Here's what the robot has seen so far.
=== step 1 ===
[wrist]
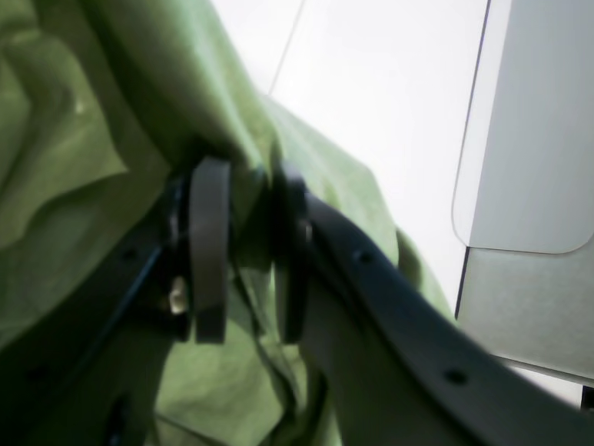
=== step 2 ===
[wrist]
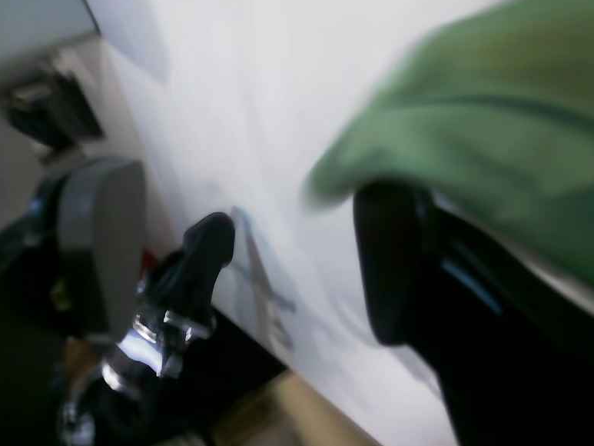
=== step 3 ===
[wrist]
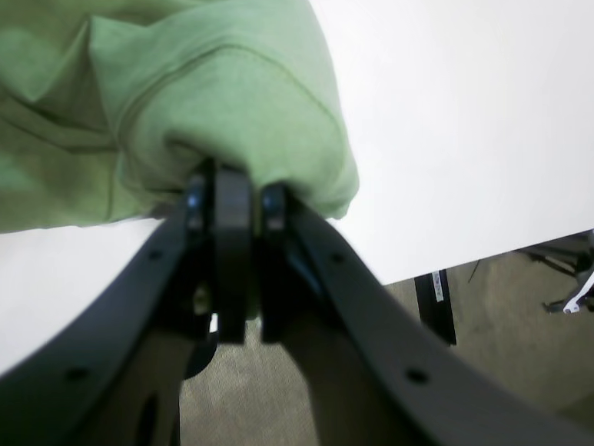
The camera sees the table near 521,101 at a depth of 338 mm.
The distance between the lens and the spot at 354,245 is 318 mm.
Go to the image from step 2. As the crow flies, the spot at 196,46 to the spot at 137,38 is 113 mm.
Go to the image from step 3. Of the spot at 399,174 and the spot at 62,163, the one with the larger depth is the spot at 399,174.
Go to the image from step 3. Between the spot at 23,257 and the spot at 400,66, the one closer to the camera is the spot at 23,257.
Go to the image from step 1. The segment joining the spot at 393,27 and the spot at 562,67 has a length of 262 mm.
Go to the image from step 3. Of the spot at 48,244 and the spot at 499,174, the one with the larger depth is the spot at 499,174.
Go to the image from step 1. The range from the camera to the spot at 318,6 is 240 mm.
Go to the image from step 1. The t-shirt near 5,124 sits 103 mm from the camera.
